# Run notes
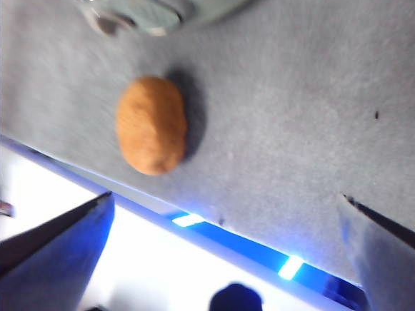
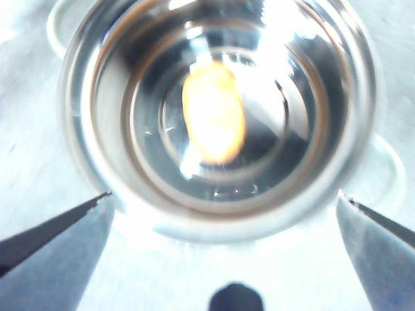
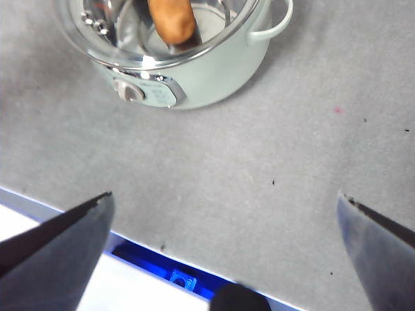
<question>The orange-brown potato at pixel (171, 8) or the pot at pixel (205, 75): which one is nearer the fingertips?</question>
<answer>The pot</answer>
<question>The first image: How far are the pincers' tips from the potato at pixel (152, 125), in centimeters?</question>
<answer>16.7 cm</answer>
